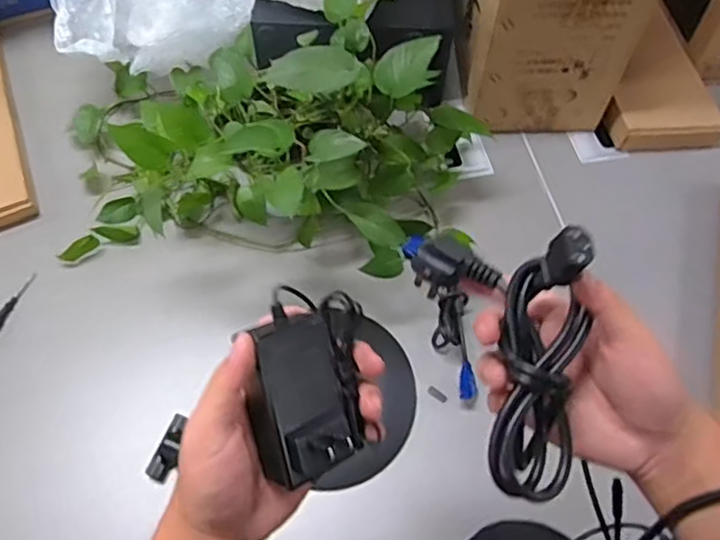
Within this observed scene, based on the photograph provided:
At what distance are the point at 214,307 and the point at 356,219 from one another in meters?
0.28

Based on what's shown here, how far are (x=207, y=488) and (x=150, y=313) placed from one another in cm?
56.2

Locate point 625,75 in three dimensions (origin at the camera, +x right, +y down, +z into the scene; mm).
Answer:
(401, -297, 922)

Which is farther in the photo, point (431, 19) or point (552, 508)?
point (431, 19)

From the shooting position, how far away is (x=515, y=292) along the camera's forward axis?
1.308 ft

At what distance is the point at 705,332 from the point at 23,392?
35.47 inches

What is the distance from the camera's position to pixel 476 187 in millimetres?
944

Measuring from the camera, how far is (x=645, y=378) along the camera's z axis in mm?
372

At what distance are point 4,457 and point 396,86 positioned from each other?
665 mm

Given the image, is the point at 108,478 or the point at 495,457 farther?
the point at 108,478

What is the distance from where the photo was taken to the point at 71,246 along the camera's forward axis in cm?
84.5

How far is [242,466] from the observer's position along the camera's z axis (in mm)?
360

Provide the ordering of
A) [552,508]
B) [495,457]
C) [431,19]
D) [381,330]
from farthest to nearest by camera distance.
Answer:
1. [431,19]
2. [381,330]
3. [552,508]
4. [495,457]

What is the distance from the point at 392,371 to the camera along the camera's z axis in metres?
0.79

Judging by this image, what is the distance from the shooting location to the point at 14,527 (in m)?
0.78

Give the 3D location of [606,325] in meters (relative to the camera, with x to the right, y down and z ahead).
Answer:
(0.143, 0.030, 0.375)

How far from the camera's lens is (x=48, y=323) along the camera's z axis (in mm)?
836

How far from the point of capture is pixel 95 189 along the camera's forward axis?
0.92m

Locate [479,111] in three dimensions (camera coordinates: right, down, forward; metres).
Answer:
(0.188, -0.254, 0.966)

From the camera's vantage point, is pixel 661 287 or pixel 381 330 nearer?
pixel 381 330

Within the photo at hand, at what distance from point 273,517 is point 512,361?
0.553ft

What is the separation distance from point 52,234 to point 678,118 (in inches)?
36.99

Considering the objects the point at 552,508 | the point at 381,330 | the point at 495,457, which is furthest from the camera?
the point at 381,330
